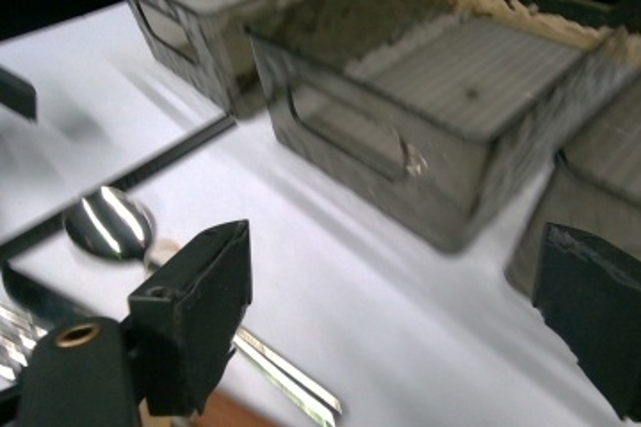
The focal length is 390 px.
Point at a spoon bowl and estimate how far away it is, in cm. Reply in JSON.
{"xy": [111, 221], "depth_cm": 20.4}
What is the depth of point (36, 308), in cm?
18.4
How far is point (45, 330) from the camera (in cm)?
17.8
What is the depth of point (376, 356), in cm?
16.6
